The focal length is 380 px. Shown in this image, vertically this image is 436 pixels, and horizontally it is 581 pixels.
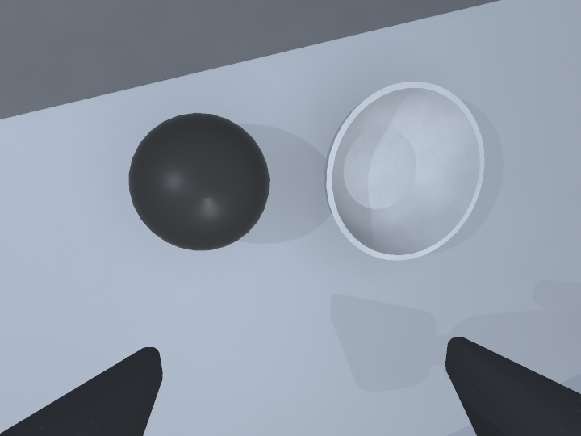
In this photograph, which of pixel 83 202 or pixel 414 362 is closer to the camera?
pixel 83 202

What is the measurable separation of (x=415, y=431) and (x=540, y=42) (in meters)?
0.281

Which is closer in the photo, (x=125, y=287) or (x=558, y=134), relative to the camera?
(x=125, y=287)

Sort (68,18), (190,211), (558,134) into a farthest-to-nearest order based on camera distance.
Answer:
(558,134)
(68,18)
(190,211)

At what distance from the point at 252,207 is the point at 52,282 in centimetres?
11.7

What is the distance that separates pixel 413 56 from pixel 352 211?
9.6 cm

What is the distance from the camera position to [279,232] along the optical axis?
222mm

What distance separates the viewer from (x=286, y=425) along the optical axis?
254mm

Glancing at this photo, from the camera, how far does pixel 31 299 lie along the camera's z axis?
194mm

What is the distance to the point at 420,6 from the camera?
0.704 feet

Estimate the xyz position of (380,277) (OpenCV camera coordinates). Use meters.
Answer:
(0.058, 0.038, 0.248)

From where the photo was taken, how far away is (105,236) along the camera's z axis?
0.197 metres

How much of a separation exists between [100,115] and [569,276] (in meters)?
0.339

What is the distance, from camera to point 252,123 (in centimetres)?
20.5

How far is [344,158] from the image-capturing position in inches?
8.60

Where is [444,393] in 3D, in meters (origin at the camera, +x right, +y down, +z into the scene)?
(0.115, 0.131, 0.287)

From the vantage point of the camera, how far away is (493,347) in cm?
29.0

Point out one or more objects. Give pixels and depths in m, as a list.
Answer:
- bowl (404,170): 0.231 m
- ball (198,182): 0.144 m
